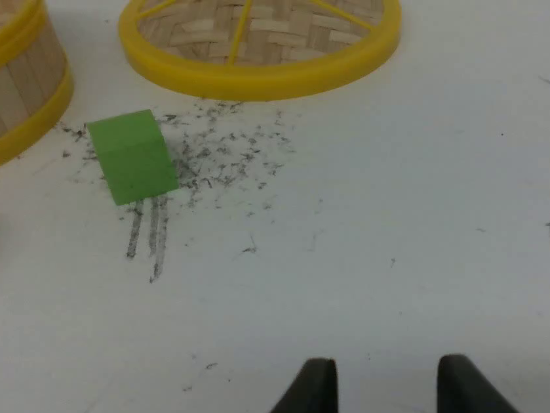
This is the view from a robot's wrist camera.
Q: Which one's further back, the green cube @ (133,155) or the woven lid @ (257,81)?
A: The woven lid
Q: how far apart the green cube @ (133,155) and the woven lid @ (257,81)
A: 11.2 cm
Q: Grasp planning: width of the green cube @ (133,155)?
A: 3.5 cm
